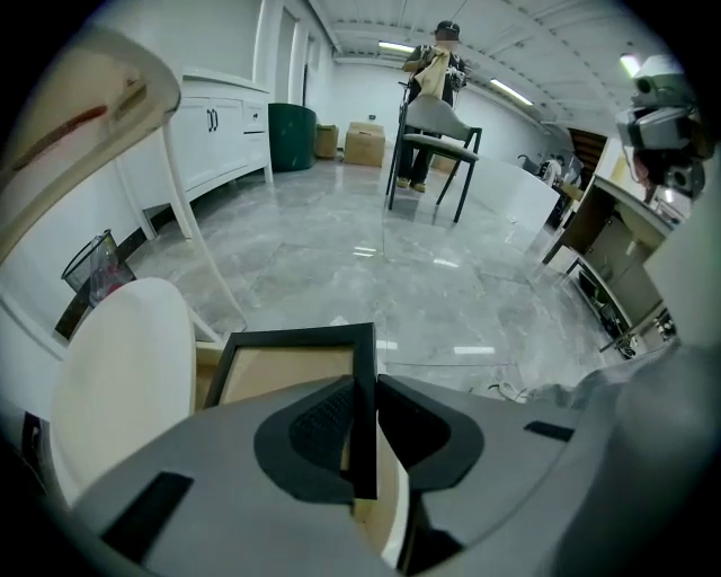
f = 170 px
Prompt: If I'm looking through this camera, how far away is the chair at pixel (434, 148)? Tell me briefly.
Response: 0.709 m from the camera.

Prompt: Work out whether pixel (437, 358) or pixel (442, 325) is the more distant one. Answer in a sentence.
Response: Pixel (442, 325) is farther.

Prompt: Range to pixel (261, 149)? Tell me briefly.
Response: 0.959 m, roughly.

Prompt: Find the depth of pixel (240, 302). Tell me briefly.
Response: 0.408 m from the camera.

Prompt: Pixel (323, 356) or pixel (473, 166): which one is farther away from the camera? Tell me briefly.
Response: Pixel (473, 166), I'd say.

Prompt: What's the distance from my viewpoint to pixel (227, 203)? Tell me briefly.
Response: Around 0.879 m.

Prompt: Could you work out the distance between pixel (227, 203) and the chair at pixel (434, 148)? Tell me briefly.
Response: 1.302 m

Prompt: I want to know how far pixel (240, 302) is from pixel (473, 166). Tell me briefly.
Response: approx 1.325 m

